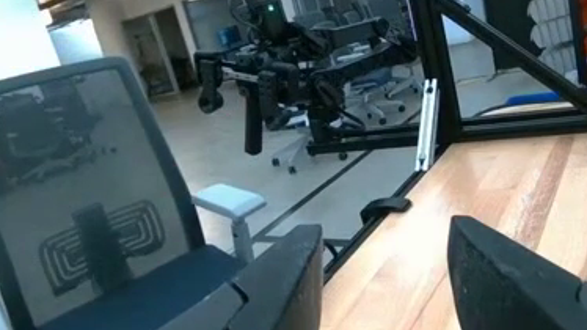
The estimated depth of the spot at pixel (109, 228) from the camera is 1.4m.
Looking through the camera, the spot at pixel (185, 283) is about 1.3m away.
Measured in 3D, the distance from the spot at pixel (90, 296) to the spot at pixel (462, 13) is 1.1m.
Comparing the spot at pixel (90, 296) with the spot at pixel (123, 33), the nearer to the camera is the spot at pixel (90, 296).
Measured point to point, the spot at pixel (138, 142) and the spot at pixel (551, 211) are 1.1m apart.
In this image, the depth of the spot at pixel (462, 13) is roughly 0.7m.
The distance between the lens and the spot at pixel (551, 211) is 0.5m.
